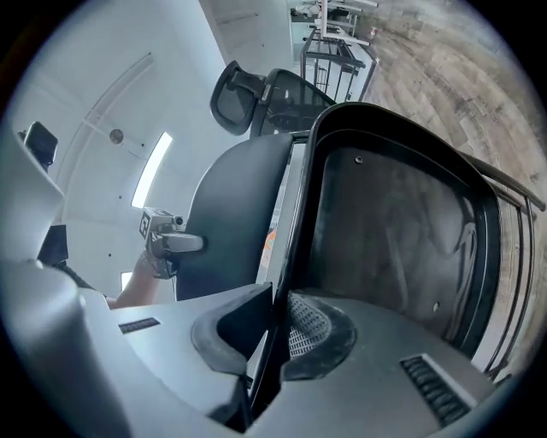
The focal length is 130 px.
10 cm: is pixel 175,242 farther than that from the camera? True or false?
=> True.
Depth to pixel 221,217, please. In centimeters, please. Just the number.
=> 21.3
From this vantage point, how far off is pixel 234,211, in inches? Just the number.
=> 8.2
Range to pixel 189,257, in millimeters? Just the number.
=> 225
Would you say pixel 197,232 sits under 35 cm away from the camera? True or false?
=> True.
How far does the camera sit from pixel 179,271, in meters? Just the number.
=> 0.230
